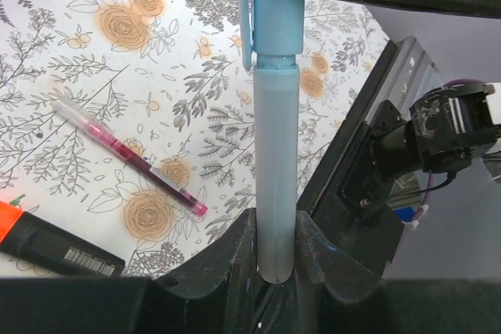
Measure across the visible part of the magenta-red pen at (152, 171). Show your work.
Real size ≈ 14.1 cm
Endpoints: (56, 100), (206, 211)
Size in pixels = √((206 - 56)² + (211 - 100)²) = 187 px
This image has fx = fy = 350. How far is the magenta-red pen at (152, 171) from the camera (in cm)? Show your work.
Depth = focal length × real size / size in pixels = 350 × 14.1 / 187 = 26.4 cm
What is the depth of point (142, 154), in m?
0.290
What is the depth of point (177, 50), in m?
0.337
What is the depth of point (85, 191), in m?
0.257
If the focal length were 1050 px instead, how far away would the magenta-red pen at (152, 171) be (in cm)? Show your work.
Depth = focal length × real size / size in pixels = 1050 × 14.1 / 187 = 79.2 cm
